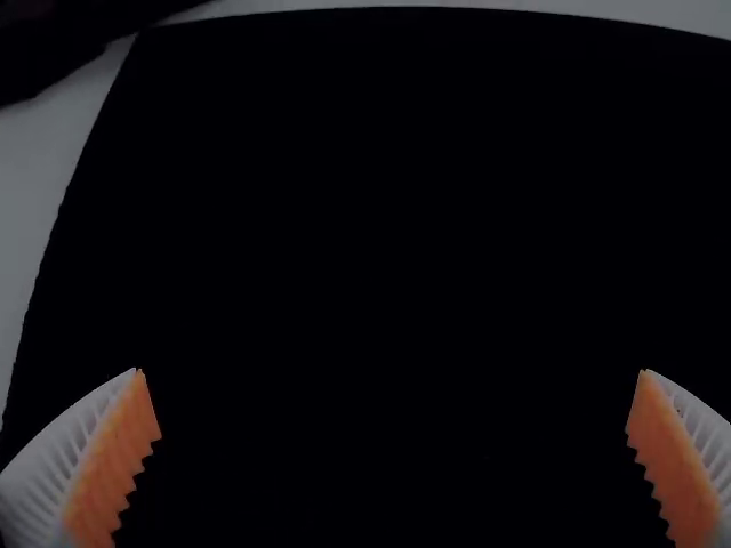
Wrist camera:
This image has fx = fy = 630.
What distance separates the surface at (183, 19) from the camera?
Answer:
70.3 centimeters
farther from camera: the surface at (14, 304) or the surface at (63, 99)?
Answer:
the surface at (63, 99)
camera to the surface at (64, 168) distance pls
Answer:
51.1 centimeters
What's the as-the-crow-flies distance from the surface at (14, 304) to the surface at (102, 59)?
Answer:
38.2 centimeters
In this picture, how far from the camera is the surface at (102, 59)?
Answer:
64.4 centimeters
